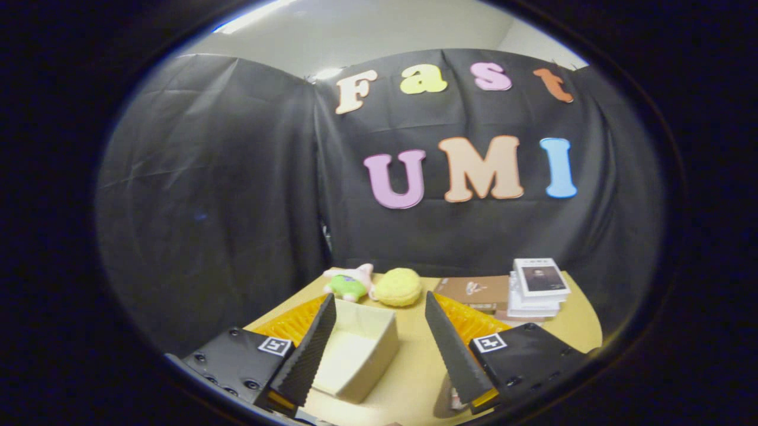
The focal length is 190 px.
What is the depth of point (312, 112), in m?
1.022
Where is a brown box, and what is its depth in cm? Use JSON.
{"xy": [480, 291], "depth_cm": 50.9}
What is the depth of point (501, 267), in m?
0.756
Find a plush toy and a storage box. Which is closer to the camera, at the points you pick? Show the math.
Plush toy: pixel (395, 290), depth ≈ 57.6 cm
Storage box: pixel (364, 344), depth ≈ 40.4 cm
Compare the depths: 40.4 < 57.6
Closer: storage box
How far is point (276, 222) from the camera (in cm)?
79.4
